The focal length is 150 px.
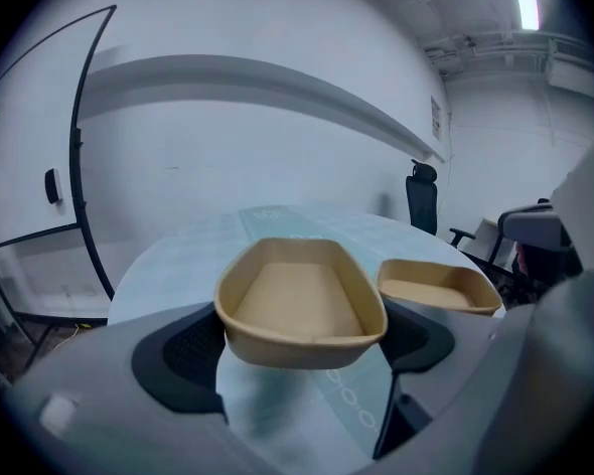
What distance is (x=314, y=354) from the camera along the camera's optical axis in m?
0.055

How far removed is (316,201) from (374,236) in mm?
629

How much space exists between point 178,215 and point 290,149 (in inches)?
28.88

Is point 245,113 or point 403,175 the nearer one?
point 245,113

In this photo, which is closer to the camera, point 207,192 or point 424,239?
point 424,239

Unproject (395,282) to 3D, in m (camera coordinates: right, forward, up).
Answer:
(0.166, 0.229, -0.079)

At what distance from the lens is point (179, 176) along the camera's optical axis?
62.0 centimetres

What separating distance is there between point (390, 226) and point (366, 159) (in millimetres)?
846

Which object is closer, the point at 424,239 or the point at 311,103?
the point at 424,239

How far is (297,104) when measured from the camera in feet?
2.409

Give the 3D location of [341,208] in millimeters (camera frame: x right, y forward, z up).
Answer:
(361, 1181, 230)

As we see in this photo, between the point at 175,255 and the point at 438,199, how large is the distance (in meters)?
3.067

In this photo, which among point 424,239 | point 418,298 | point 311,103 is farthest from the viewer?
point 311,103

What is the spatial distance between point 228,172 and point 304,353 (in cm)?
86.0

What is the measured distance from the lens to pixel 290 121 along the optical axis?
0.762m

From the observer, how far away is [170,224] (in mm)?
676

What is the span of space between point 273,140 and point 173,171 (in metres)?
0.559

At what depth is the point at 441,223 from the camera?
6.546 ft

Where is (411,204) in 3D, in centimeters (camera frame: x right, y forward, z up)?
(88.3, 99.1, 24.3)

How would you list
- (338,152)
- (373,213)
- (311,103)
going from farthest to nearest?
(373,213) → (338,152) → (311,103)

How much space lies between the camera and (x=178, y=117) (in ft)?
1.652

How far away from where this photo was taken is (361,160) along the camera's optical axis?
110.8 cm

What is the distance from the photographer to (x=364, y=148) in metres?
1.083
